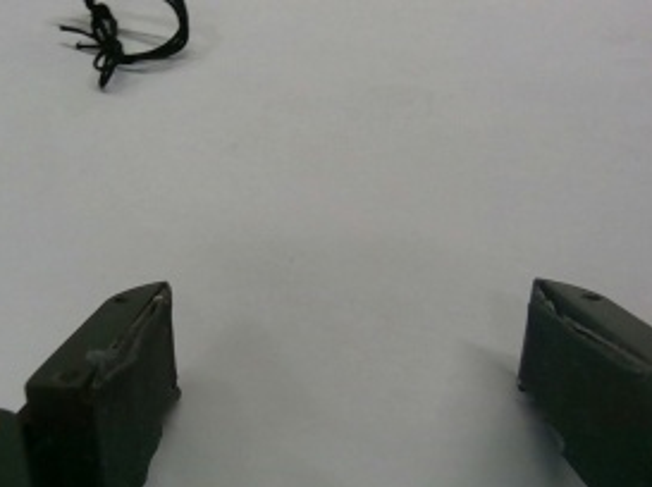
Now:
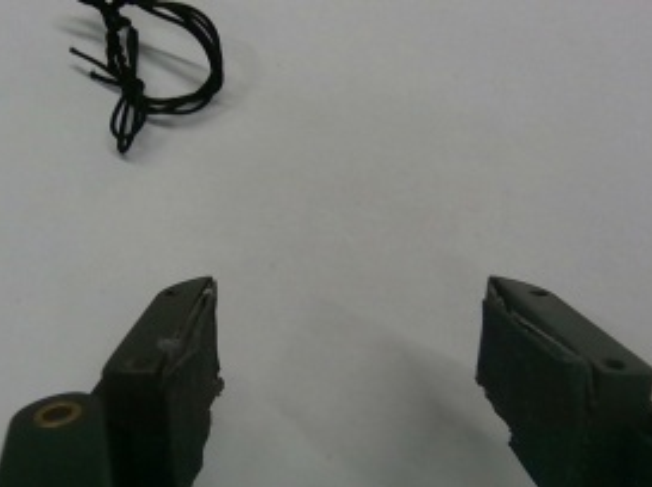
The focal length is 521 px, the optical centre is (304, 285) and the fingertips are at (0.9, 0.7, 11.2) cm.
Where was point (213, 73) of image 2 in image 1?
[181, 26]
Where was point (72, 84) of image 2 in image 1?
[59, 50]
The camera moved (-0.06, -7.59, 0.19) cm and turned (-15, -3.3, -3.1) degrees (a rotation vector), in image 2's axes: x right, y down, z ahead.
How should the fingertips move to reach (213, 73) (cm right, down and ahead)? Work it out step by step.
In image 1: (181, 26)
Lens distortion: small
Without the rotation = (181, 26) rotated by (15, 3.3, 3.1) degrees = (213, -177)
Disparity in y = -177 − 73 = -250 px
Pixels from centre = -177 − 285 = -462 px
Depth = (focal length × move down − pixels from centre × move ahead) / disparity = (521 × (-7.59) − (-462) × 0.19) / (-250) = (-3954.39 − (-87.78)) / (-250) = -3866.61 / (-250) = 15.5 cm
Right of the camera = (x − centre x) × depth / focal length = (213 − 304) × 15.5 / 521 = -2.7 cm
Down from the camera = (y − centre y) × depth / focal length = (73 − 285) × 15.5 / 521 = -6.3 cm
Offset = (right, down, depth) − fingertips = (-2.7, -6.3, 15.5) − (0.9, 0.7, 11.2) = (-3.6, -7.0, 4.3) cm
Is that point where the fingertips would close? no
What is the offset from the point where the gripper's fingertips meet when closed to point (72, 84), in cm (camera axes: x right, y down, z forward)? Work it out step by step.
In image 1: (59, 50)
Lens distortion: small
Without the rotation = (59, 50) rotated by (15, 3.3, 3.1) degrees = (74, -146)
Disparity in y = -146 − 84 = -230 px
Pixels from centre = -146 − 285 = -431 px
Depth = (focal length × move down − pixels from centre × move ahead) / disparity = (521 × (-7.59) − (-431) × 0.19) / (-230) = (-3954.39 − (-81.89)) / (-230) = -3872.5 / (-230) = 16.8 cm
Right of the camera = (x − centre x) × depth / focal length = (72 − 304) × 16.8 / 521 = -7.5 cm
Down from the camera = (y − centre y) × depth / focal length = (84 − 285) × 16.8 / 521 = -6.5 cm
Offset = (right, down, depth) − fingertips = (-7.5, -6.5, 16.8) − (0.9, 0.7, 11.2) = (-8.4, -7.2, 5.6) cm
Is that point where the fingertips would close? no
